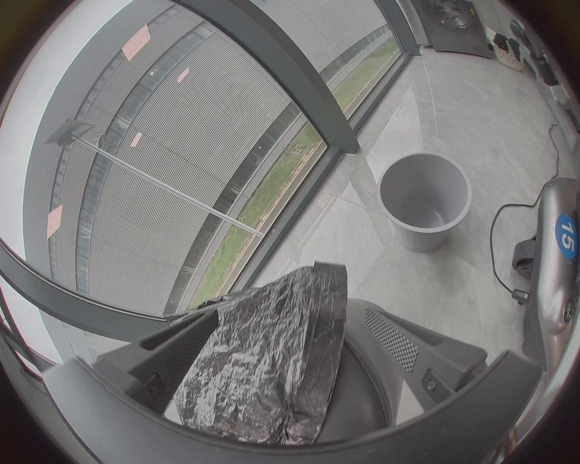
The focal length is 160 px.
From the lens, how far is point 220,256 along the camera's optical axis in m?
0.771

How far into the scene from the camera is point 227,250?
2.568 feet

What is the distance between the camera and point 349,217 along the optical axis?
2.136 ft

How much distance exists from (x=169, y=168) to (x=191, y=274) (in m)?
0.521

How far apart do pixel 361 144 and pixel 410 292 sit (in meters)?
0.762

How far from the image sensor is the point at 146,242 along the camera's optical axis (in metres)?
0.527

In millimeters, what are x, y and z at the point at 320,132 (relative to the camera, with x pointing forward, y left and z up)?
(742, -157, 540)

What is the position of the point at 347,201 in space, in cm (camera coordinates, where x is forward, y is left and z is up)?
(69.0, -26.0, 14.7)

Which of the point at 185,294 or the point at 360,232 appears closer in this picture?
the point at 360,232

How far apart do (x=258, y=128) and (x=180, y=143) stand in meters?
0.321

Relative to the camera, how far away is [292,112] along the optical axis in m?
0.625

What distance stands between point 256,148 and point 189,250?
0.557 meters

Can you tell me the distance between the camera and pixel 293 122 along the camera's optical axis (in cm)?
65.4

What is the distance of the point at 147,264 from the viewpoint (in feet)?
1.842

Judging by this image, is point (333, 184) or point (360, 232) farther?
point (333, 184)

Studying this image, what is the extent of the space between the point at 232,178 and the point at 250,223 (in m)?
0.246

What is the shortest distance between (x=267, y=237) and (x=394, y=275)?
64.3cm

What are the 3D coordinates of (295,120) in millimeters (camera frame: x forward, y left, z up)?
(657, -26, 543)

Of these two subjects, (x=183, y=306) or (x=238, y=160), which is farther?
(x=183, y=306)

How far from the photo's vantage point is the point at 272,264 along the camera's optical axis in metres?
0.833

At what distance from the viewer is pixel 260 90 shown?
0.506m
